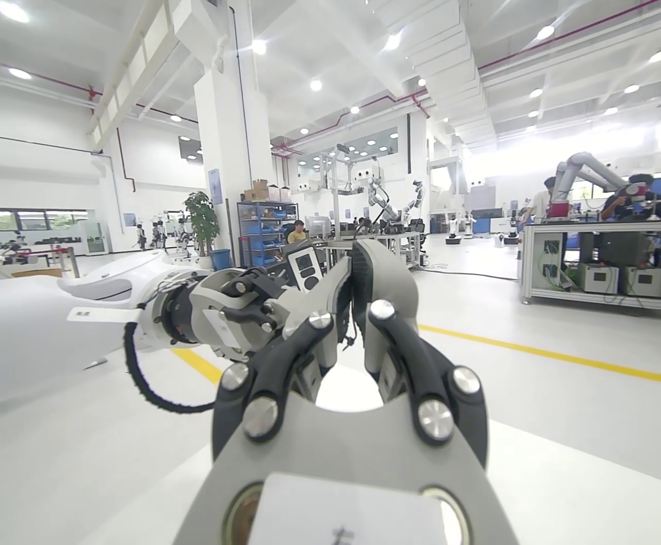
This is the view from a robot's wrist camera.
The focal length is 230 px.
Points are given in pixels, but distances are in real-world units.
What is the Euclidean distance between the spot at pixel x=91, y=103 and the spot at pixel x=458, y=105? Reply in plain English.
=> Going straight from the spot at pixel x=91, y=103 to the spot at pixel x=458, y=105 covers 988 cm.
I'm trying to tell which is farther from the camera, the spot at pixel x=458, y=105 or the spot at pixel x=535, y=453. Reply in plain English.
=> Depth comparison of the spot at pixel x=458, y=105 and the spot at pixel x=535, y=453: the farther is the spot at pixel x=458, y=105.
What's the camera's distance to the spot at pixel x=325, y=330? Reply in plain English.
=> The camera sees the spot at pixel x=325, y=330 at a depth of 8 cm.
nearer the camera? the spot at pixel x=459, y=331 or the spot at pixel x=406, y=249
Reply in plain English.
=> Looking at the spot at pixel x=459, y=331 and the spot at pixel x=406, y=249, the camera sits closer to the spot at pixel x=459, y=331.
